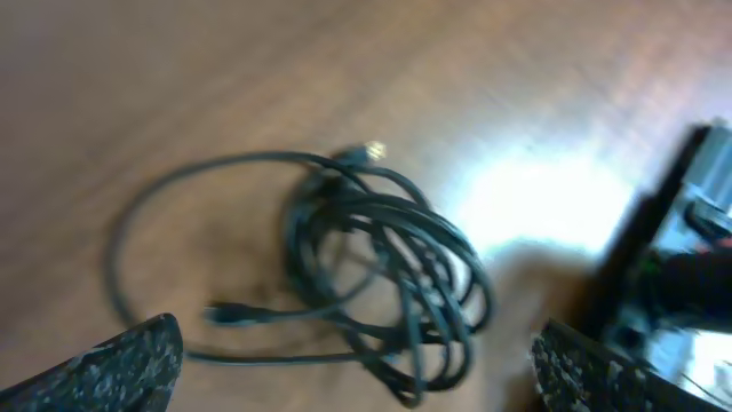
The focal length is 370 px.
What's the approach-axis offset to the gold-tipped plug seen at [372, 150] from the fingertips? 21.9 centimeters
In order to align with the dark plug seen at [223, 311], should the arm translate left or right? left
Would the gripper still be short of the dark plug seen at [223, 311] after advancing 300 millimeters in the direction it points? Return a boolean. false
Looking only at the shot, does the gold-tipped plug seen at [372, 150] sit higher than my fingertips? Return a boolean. true
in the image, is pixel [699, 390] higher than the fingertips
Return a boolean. false
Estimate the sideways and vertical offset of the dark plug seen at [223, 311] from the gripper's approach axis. 9.7 centimeters left / 10.3 centimeters down
